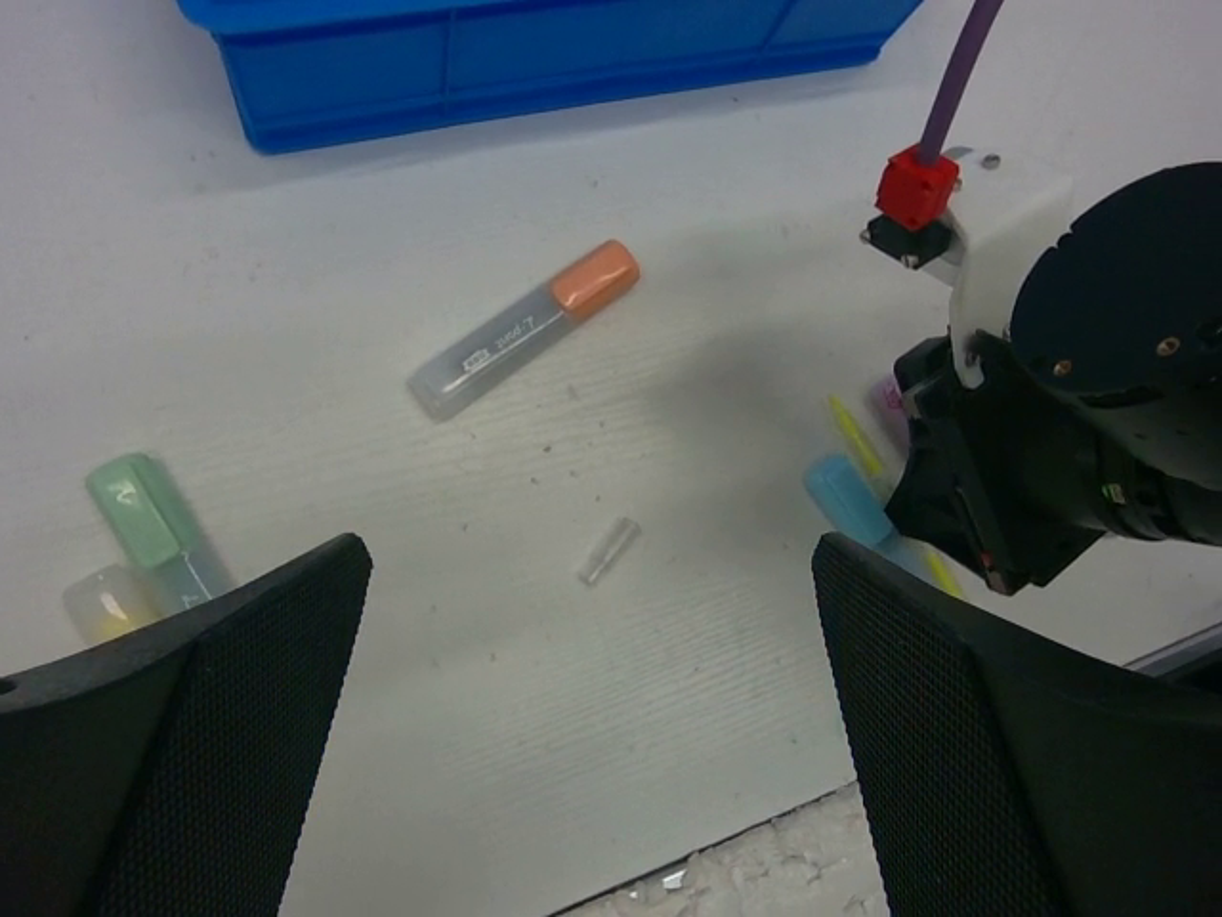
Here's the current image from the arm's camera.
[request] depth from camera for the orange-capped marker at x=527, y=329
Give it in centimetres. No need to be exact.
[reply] Approximately 33 centimetres.
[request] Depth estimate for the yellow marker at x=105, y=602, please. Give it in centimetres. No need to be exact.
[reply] 27 centimetres or so.
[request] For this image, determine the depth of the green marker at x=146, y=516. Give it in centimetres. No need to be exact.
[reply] About 28 centimetres.
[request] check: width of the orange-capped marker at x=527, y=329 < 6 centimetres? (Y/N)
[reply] Y.
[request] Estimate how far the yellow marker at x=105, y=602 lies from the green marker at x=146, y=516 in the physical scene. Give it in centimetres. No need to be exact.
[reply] About 3 centimetres apart.
